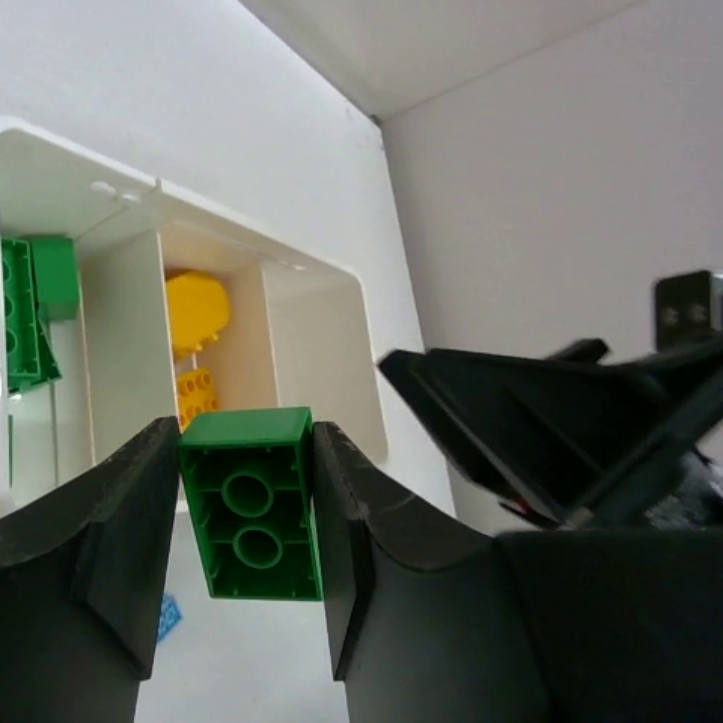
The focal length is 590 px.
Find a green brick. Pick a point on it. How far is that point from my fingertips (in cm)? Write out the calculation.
Where the fingertips would meet: at (254, 434), depth ≈ 14.9 cm
Green brick: at (246, 460), depth ≈ 14.1 cm
Forward = object depth − fingertip depth = 14.1 − 14.9 = -0.8 cm
Right of the fingertips ≈ -0.2 cm
Down from the fingertips ≈ 0.5 cm
Straight-line distance = √(forward² + right² + down²) = √((-0.8)² + (-0.2)² + 0.5²) = 1.0 cm
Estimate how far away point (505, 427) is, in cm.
22.6
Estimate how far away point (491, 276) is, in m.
0.777
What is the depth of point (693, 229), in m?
0.653
